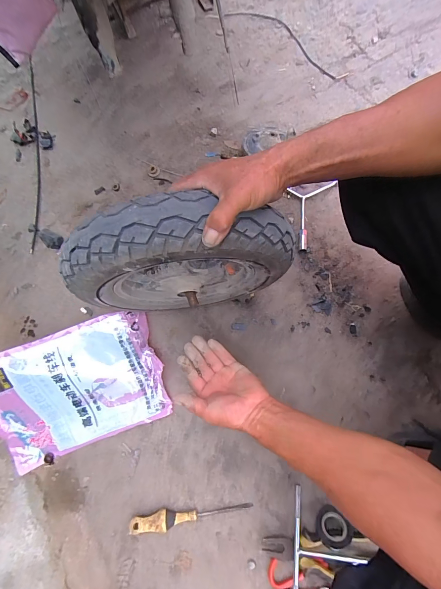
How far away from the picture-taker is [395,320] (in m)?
0.611

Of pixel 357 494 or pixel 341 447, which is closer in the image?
pixel 357 494

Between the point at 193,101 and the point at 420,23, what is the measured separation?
2.328 feet

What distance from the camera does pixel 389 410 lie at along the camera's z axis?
56.6 cm

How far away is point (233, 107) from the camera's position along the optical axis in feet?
2.580

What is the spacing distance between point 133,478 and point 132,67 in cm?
106.1

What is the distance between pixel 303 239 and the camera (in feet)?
2.164

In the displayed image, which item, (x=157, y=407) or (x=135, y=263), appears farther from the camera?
(x=157, y=407)

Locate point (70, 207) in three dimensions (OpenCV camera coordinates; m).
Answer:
(-0.376, -0.219, 0.740)

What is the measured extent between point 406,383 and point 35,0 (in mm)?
1019

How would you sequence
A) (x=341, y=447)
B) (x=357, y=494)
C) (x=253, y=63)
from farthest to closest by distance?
1. (x=253, y=63)
2. (x=341, y=447)
3. (x=357, y=494)

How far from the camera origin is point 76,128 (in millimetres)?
819

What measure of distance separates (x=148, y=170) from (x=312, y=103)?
0.471m

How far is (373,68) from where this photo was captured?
81.5 cm

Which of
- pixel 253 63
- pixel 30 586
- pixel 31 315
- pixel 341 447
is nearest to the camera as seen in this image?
pixel 341 447

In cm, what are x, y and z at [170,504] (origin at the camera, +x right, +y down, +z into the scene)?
(-9.2, 38.5, 54.2)

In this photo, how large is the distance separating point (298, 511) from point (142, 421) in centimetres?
32.1

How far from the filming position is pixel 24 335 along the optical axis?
0.658 m

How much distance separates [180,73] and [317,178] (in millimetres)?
733

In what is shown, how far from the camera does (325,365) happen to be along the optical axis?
1.933 feet

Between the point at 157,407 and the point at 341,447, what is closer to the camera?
the point at 341,447

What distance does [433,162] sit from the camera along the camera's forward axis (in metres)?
0.309

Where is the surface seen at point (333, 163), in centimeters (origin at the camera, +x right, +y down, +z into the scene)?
(12.2, -14.1, 31.8)
